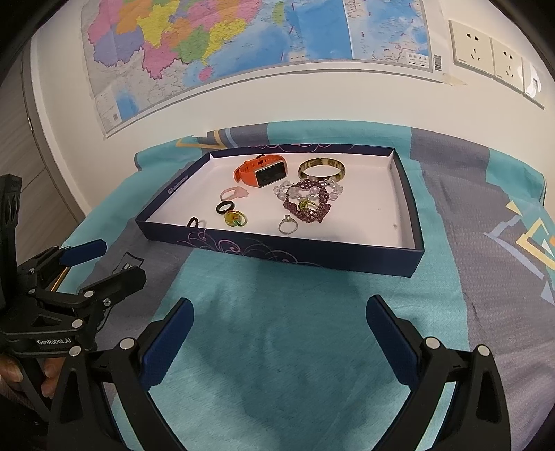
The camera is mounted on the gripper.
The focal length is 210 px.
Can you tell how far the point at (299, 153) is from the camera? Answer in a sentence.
The depth is 28.9 centimetres.

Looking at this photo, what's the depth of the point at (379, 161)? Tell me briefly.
Roughly 25.5 centimetres.

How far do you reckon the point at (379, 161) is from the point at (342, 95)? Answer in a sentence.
They're about 13.8 centimetres apart.

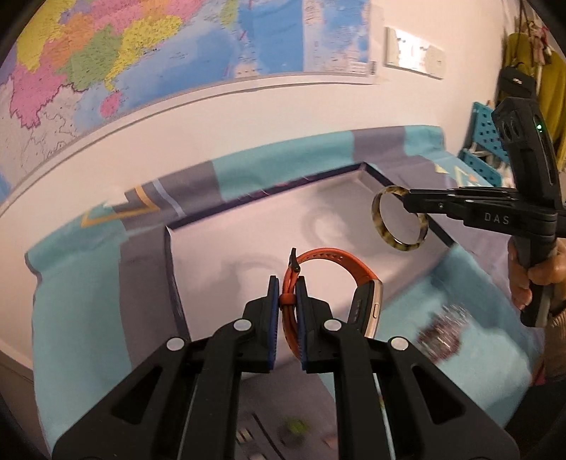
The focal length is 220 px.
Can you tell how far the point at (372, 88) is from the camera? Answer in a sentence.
The depth is 32.5 centimetres.

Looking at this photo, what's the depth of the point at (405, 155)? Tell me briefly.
Roughly 44.3 centimetres.

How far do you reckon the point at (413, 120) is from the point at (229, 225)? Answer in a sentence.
They're about 49.6 centimetres apart.

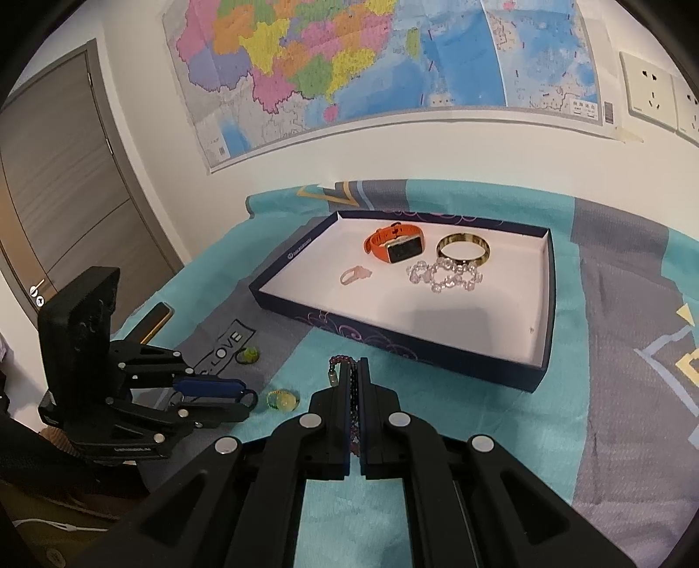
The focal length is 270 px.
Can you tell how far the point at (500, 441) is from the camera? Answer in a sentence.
The depth is 13.5 centimetres.

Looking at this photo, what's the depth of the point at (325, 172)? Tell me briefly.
Roughly 46.7 centimetres.

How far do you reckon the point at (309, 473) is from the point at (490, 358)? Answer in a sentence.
They're about 13.2 centimetres apart.

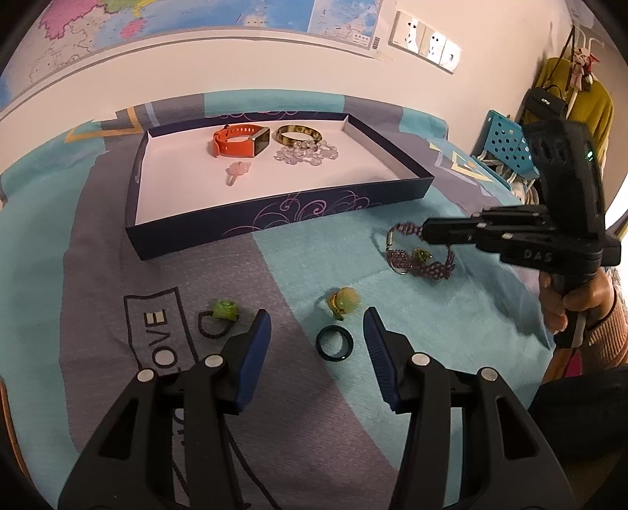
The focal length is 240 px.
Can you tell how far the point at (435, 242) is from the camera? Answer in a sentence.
The depth is 17.9 centimetres.

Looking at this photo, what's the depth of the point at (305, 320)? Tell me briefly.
Roughly 14.1 centimetres.

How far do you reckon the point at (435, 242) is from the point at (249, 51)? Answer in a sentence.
They're about 37.1 centimetres apart.

